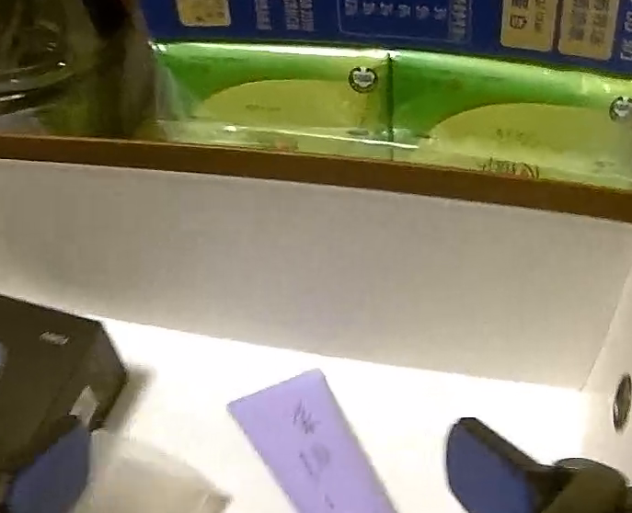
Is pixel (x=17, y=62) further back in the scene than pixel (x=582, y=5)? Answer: yes
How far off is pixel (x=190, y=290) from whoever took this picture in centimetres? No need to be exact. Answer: 30 cm
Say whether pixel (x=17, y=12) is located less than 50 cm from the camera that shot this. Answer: yes
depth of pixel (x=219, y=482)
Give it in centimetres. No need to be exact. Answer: 28 cm
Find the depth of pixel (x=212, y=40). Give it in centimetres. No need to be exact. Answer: 35 cm
